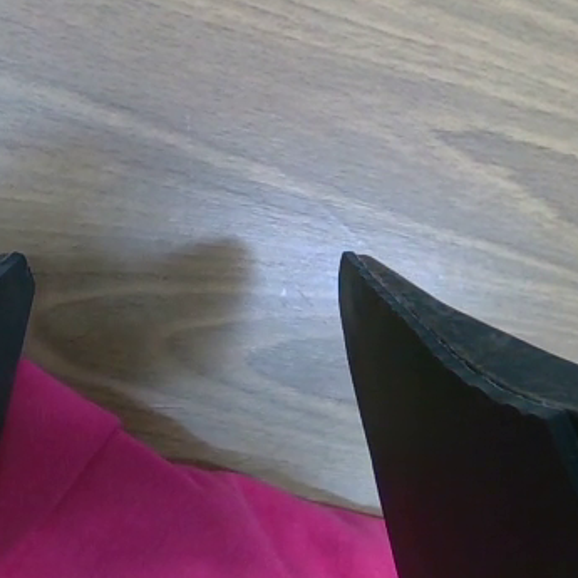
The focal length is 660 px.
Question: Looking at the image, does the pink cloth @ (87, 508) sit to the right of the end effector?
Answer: no

